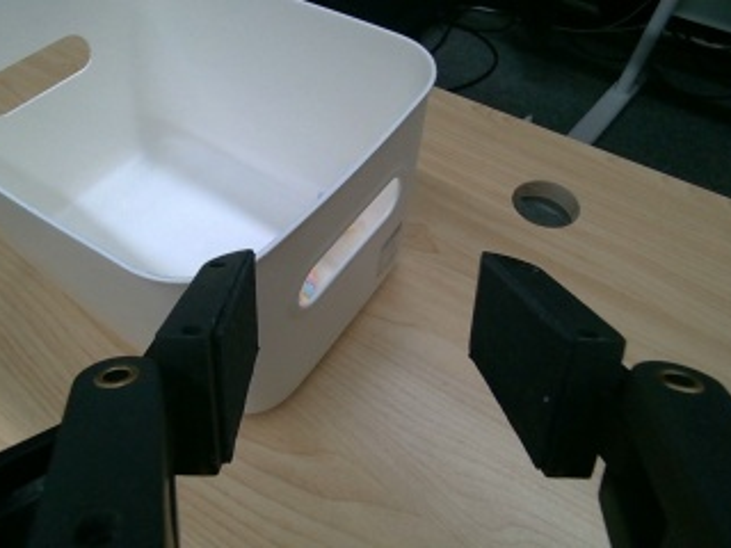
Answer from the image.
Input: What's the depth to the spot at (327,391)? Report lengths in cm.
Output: The spot at (327,391) sits about 29.5 centimetres away.
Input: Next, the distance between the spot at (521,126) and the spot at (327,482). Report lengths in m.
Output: Approximately 0.340 metres.
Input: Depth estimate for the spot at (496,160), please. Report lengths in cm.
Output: Maybe 42.0 centimetres.
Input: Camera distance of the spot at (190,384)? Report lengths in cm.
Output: The depth is 7.1 centimetres.
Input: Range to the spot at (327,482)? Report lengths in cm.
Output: 26.5 centimetres, roughly.
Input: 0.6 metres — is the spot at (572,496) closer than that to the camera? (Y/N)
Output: Y
